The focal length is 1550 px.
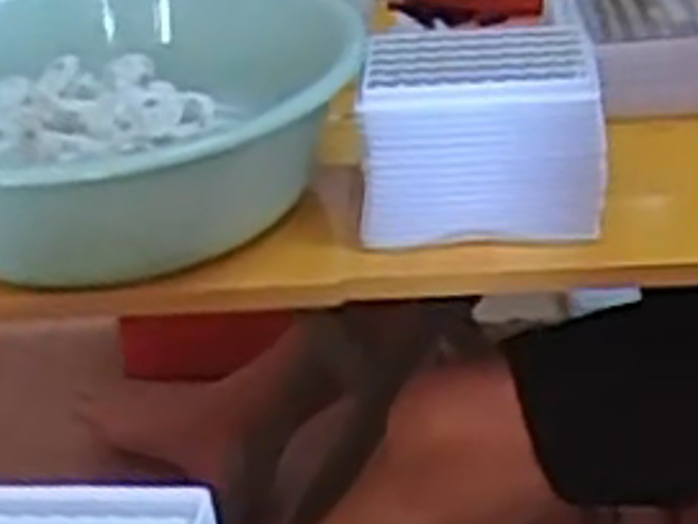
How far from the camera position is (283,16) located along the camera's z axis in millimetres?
998

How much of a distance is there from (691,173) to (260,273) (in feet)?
0.887

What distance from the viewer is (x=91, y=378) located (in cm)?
150.0

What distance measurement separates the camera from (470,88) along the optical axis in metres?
0.803

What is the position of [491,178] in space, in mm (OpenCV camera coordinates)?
(75, -44, 815)

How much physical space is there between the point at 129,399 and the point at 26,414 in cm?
10.0

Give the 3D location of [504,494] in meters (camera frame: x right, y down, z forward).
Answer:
(0.093, 0.139, 0.929)

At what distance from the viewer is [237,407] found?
1.344 metres

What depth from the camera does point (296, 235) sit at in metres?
0.857

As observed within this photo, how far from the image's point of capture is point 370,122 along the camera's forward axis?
800 millimetres

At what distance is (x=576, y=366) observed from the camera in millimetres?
926

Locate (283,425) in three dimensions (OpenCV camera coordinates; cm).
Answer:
(-5.7, 14.2, 135.1)

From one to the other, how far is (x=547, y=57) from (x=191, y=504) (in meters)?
0.354

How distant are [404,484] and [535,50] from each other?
272mm

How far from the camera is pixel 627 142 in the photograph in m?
0.934

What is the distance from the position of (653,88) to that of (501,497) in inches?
10.46

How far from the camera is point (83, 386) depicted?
4.920 ft
